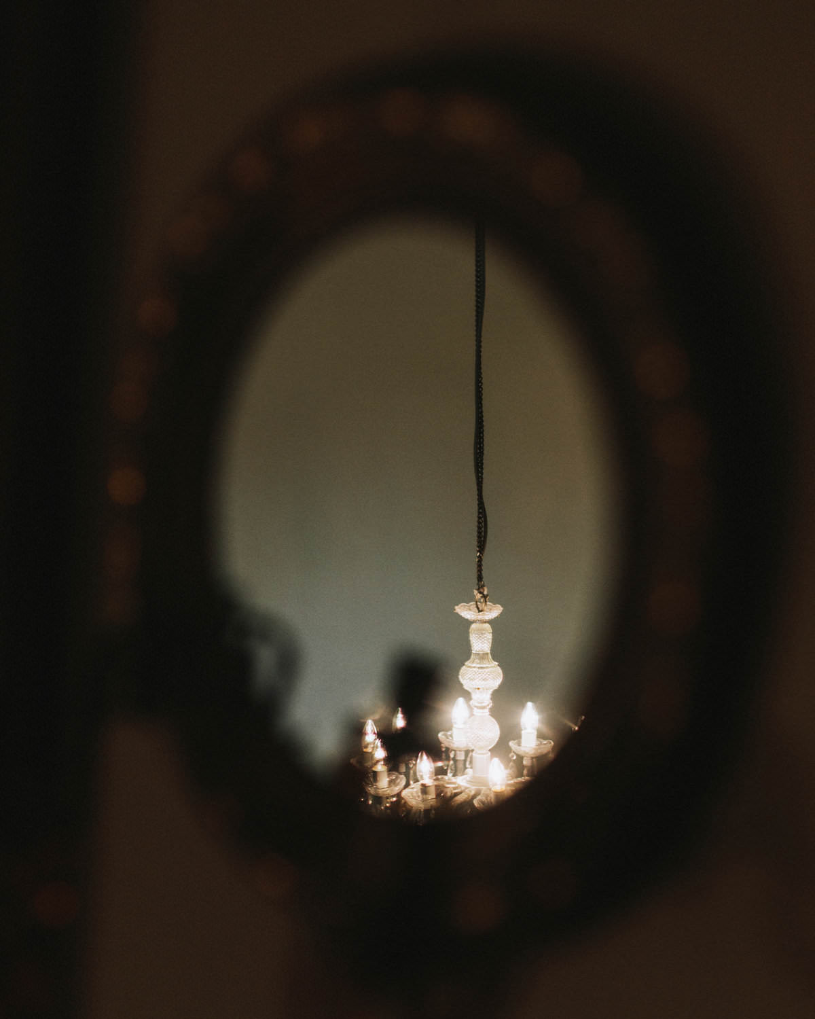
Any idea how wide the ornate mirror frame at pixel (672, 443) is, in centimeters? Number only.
35.7

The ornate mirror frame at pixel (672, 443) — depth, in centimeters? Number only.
39.4

